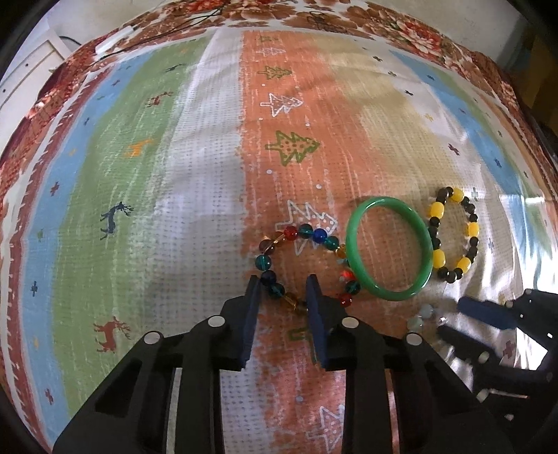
- Distance (the surface at x=419, y=123, the surface at x=282, y=151): 0.174 meters
- closest between the surface at x=419, y=123 and the surface at x=282, y=151: the surface at x=282, y=151
- the surface at x=329, y=48 observed depth: 0.256 meters
- the surface at x=291, y=205 to the surface at x=186, y=90 dist: 0.191 meters
- farther object (the surface at x=442, y=280 | the surface at x=186, y=90): the surface at x=186, y=90
- the surface at x=291, y=205 distance from lens: 0.144 meters
- point-to-point distance the surface at x=442, y=280–the surface at x=406, y=281: 0.036 meters
